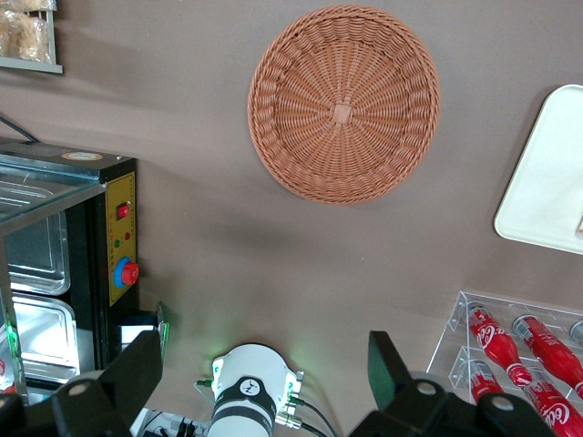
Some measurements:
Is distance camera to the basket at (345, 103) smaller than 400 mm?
no
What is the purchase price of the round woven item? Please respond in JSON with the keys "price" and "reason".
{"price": null, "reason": "The price cannot be determined from the photo."}
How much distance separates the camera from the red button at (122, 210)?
617 mm
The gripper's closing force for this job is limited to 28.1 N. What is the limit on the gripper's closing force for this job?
28.1 N
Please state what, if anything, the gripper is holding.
The gripper is not holding anything.
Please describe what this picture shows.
A grey surface holds a round wicker basket, a white tray, a clear bin of red bottles, a black machine with a yellow control panel and some packaged items, with part of a white robot and dark gripper fingers at the bottom edge.
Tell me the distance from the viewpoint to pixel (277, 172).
577 mm
